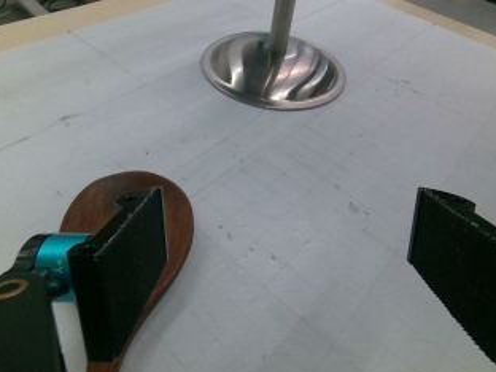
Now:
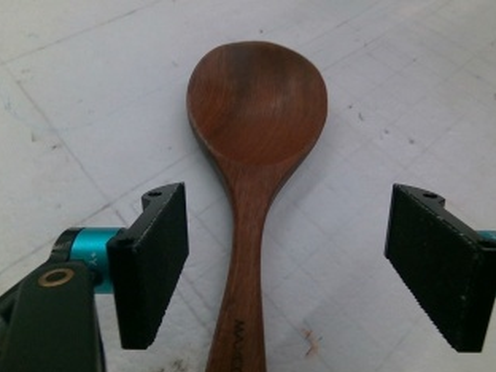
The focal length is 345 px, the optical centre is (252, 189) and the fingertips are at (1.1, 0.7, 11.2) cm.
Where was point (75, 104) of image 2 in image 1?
out of view
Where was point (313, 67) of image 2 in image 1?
[184, 194]
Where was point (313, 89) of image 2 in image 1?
[182, 217]
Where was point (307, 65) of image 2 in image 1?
[178, 193]
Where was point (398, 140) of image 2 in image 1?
[260, 258]
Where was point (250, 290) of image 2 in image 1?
out of view
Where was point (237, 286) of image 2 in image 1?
out of view
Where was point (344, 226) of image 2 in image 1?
[201, 355]
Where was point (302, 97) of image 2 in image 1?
[172, 225]
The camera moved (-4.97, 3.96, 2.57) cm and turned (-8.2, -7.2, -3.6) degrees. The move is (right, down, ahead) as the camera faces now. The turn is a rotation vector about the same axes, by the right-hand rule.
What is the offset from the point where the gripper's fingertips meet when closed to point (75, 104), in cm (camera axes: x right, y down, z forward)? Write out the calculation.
In image 1: out of view, so can't triangulate
Depth by eye ≈ 19.0 cm
Right of the camera = (x - centre x) · depth / focal length = (75 - 252) · 19.0 / 345 = -9.7 cm
Down from the camera = (y - centre y) · depth / focal length = (104 - 189) · 19.0 / 345 = -4.7 cm
From the fingertips = (right, down, depth) - fingertips = (-9.7, -4.7, 19.0) - (1.1, 0.7, 11.2) = (-10.8, -5.4, 7.8) cm
Between the fingers? no
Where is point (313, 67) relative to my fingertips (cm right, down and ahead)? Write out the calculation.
In image 1: (184, 194)
Lens distortion: small
With the camera's turn undone = (184, 194) rotated by (8.2, 7.2, 3.6) degrees = (229, 142)
Parallax in x = 229 - 313 = -84 px
Pixels from centre = 229 - 252 = -23 px
Depth = (focal length · move right - pixels from centre · move ahead) / parallax = (345 · (-4.97) - (-23) · 2.57) / (-84) = (-1714.65 - (-59.11)) / (-84) = -1655.54 / (-84) = 19.7 cm
Right of the camera = (x - centre x) · depth / focal length = (313 - 252) · 19.7 / 345 = 3.5 cm
Down from the camera = (y - centre y) · depth / focal length = (67 - 189) · 19.7 / 345 = -7.0 cm
From the fingertips = (right, down, depth) - fingertips = (3.5, -7.0, 19.7) - (1.1, 0.7, 11.2) = (2.4, -7.7, 8.5) cm
Between the fingers? no
